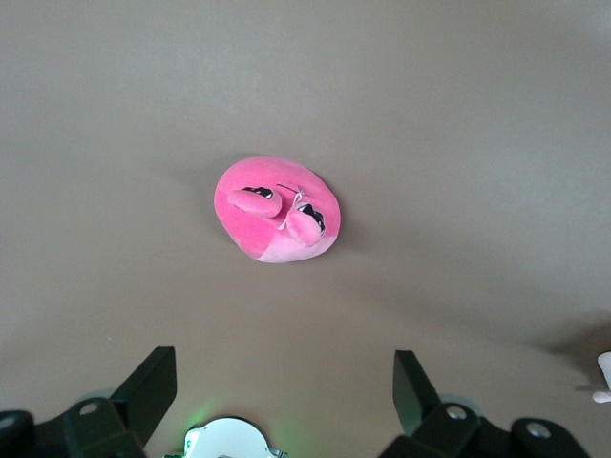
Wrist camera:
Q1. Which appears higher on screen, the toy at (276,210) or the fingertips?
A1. The toy at (276,210)

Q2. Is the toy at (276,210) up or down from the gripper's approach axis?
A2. up

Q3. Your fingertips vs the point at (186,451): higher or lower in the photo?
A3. Higher

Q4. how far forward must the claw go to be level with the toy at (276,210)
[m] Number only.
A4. 0.27

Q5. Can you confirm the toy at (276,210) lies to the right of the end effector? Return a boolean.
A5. False

